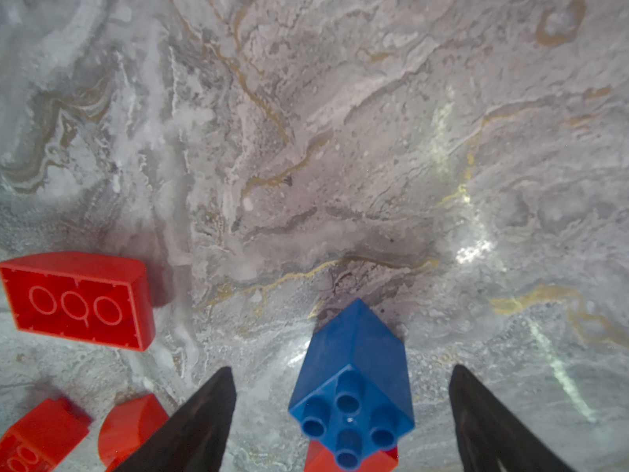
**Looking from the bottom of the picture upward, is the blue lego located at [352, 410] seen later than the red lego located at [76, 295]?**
no

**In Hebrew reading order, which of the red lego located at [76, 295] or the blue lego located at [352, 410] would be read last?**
the red lego

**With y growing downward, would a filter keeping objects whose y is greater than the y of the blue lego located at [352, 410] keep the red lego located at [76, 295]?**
no

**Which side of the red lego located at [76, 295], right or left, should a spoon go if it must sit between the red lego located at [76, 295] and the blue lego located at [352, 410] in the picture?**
right

